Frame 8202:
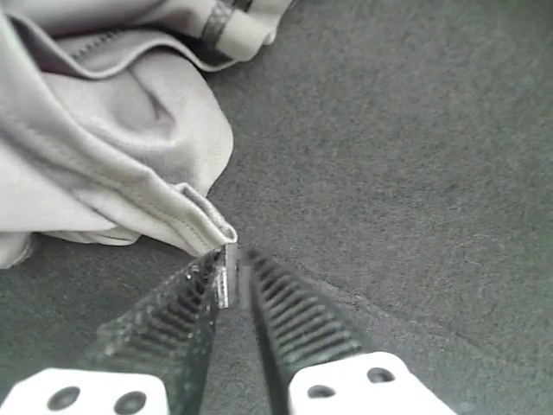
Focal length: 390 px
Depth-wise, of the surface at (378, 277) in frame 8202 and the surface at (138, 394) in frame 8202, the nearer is the surface at (138, 394) in frame 8202.
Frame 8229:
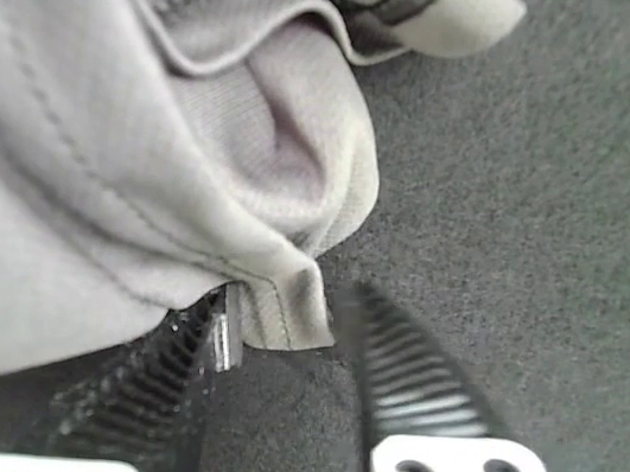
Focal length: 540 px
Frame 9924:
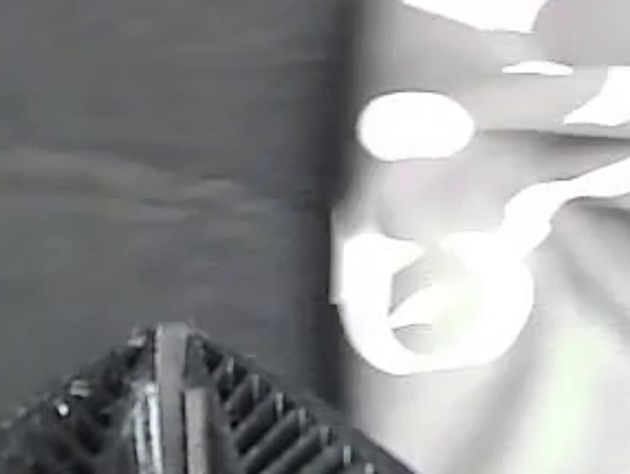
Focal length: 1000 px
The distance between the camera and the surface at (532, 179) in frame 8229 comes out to 12 centimeters.
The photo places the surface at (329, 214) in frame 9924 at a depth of 19 centimeters.
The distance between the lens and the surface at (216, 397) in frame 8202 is 19 centimeters.
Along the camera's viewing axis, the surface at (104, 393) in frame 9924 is 11 centimeters out.
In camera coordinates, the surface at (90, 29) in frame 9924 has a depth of 17 centimeters.
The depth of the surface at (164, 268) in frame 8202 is 17 centimeters.
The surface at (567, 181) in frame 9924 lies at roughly 17 centimeters from the camera.
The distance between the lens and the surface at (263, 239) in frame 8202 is 18 centimeters.
